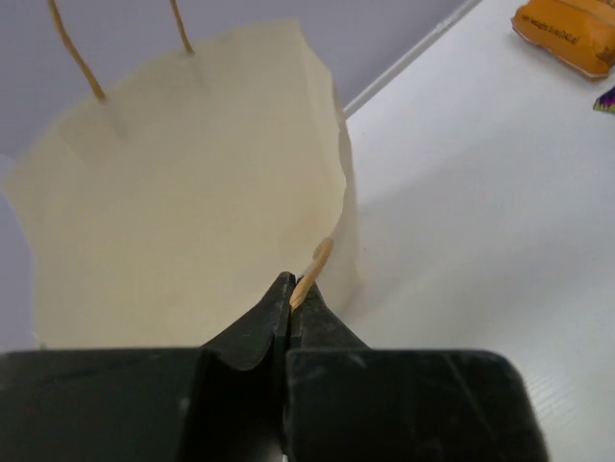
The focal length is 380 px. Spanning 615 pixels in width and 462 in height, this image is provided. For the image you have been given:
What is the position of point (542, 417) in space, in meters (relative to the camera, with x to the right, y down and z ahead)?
(0.204, 0.159, 0.327)

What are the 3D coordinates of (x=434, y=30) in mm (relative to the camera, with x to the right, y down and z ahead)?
(208, -343, 622)

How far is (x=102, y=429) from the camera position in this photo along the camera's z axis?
0.029 meters

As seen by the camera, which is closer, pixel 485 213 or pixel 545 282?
pixel 545 282

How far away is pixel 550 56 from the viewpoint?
482 mm

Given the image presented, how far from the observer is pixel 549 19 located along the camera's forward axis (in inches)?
17.66

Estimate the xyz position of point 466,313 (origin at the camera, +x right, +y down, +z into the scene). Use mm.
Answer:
(168, 82, 402)

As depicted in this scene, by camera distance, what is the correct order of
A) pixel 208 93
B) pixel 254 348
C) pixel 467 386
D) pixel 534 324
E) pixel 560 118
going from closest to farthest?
pixel 467 386 → pixel 254 348 → pixel 208 93 → pixel 534 324 → pixel 560 118

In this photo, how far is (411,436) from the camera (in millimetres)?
29

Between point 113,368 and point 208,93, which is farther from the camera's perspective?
point 208,93

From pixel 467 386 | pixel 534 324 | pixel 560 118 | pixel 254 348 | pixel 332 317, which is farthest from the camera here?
pixel 560 118

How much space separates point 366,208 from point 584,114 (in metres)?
0.279

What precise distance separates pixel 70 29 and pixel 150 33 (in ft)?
0.294

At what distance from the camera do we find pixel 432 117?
549mm

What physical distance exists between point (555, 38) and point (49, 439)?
22.74 inches

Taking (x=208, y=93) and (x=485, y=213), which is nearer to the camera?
(x=208, y=93)

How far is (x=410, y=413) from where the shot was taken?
0.030 meters

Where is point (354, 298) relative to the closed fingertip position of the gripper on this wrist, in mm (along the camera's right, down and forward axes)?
(63, 65, 340)

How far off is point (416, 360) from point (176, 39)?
0.571 m

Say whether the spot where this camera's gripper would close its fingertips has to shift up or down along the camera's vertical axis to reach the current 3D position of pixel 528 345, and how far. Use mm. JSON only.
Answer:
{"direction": "down", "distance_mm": 88}

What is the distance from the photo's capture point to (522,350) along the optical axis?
0.357 meters

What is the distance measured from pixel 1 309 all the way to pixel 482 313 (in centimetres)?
54.5

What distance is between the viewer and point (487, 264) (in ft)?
1.352

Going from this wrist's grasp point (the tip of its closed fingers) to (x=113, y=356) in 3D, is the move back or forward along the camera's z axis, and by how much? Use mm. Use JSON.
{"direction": "back", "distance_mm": 116}

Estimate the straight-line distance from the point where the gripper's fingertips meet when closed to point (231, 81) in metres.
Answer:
0.141

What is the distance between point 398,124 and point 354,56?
13.6 cm

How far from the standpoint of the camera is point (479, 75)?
21.04 inches
